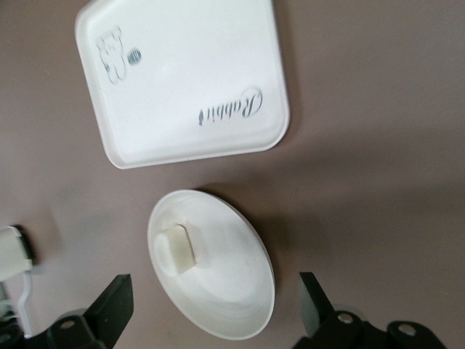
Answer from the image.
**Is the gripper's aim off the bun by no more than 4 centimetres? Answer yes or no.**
no

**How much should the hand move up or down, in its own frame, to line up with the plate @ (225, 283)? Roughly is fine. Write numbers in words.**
ten centimetres down

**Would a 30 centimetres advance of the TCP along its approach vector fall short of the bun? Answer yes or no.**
no

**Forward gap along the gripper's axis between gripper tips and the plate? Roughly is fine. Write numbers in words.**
nineteen centimetres

